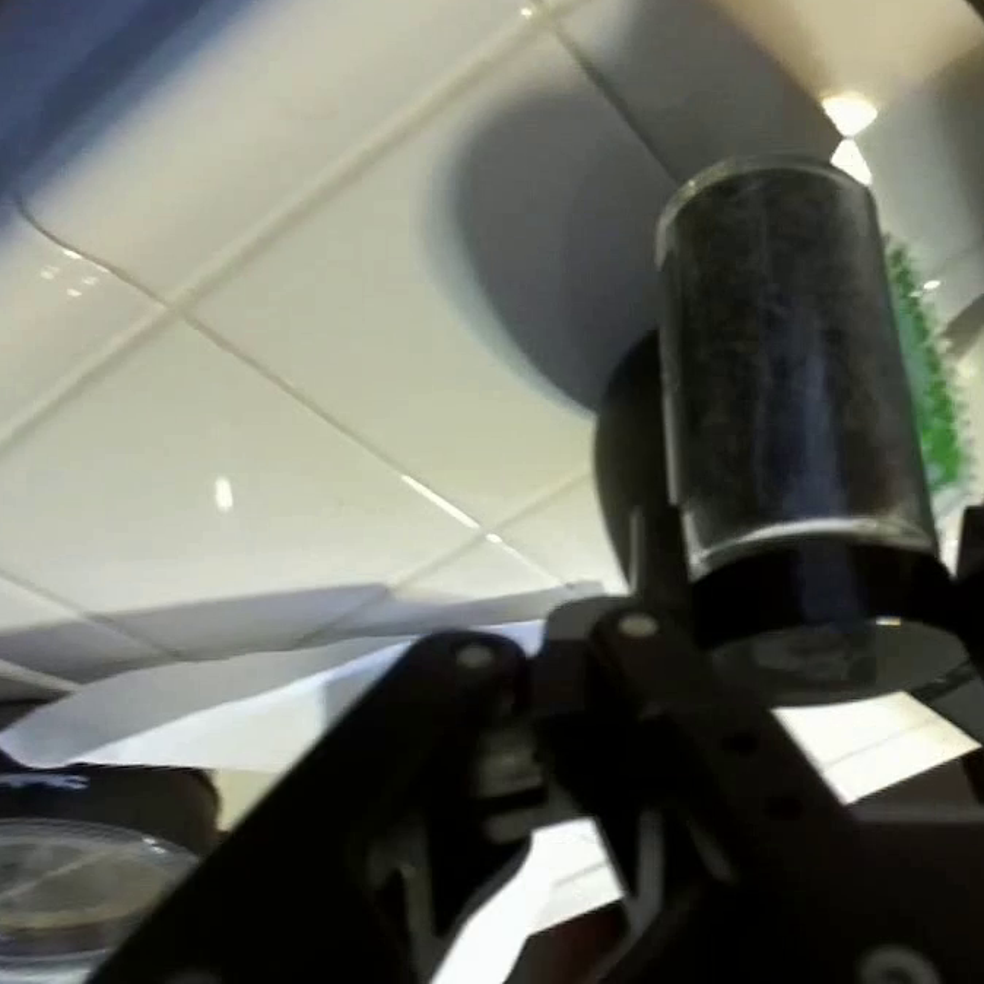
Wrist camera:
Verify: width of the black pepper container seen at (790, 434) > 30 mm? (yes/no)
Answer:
yes
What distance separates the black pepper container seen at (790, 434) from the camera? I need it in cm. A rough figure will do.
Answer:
17 cm
